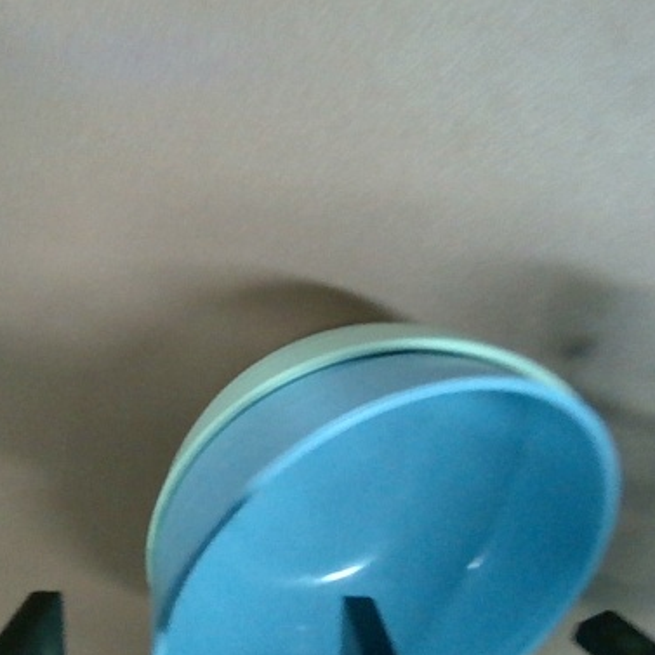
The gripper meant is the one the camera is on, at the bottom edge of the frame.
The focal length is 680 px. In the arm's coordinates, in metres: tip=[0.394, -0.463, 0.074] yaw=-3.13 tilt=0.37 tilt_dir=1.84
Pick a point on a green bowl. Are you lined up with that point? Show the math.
Green bowl: at (377, 337)
Going straight down, the gripper lands at: (190, 475)
Gap right in the image ≈ 0.050 m
Gap up in the image ≈ 0.065 m
Image right, in the arm's axes = (cos(yaw), sin(yaw)) = (cos(-3.13), sin(-3.13)) = (-1.000, -0.012)
Image up, in the arm's axes = (-sin(yaw), cos(yaw)) = (0.012, -1.000)
Move = gap right · image right + gap up · image up = 0.050 · (-1.000, -0.012) + 0.065 · (0.012, -1.000) = (-0.049, -0.066) m
Target = tip + move = (0.394, -0.463) + (-0.049, -0.066) = (0.345, -0.529) m
Length of the move = √((-0.049)² + (-0.066)²) = 0.082 m
Lined up (within 0.02 m)? 0.082 ≥ 0.02, so no
